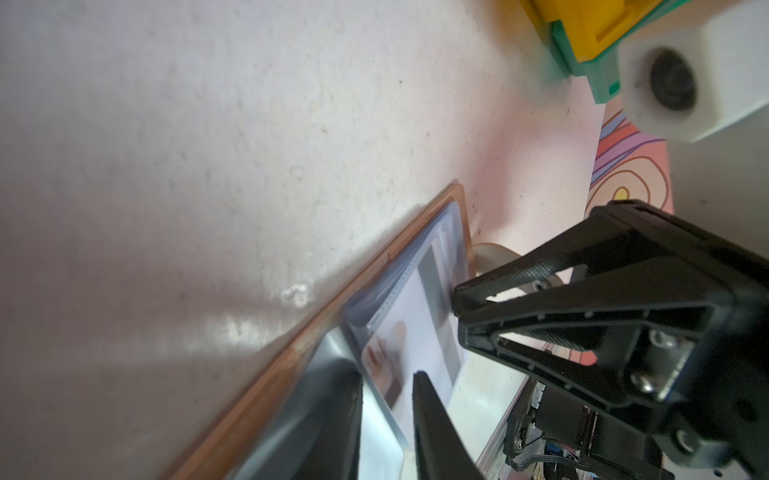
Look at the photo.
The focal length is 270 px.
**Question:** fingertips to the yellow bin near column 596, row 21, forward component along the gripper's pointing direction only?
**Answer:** ~10.9 cm

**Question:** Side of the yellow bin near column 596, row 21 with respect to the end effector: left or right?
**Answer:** Right

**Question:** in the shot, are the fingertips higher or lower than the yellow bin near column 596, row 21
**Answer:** Lower

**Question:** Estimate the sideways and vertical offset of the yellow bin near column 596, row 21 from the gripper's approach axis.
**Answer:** Right 10.9 cm, up 11.9 cm

